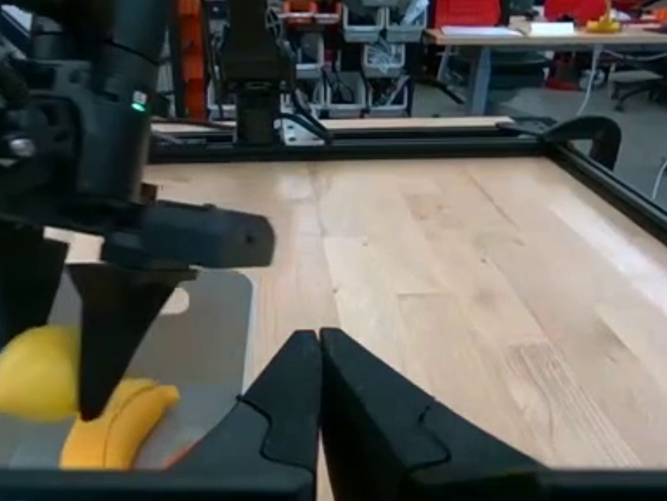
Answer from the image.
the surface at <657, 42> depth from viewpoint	2276mm.
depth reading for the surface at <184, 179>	637mm.
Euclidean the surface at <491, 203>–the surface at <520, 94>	3403mm.
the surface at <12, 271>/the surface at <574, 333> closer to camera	The surface at <12, 271>.
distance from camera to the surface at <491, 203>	602mm.
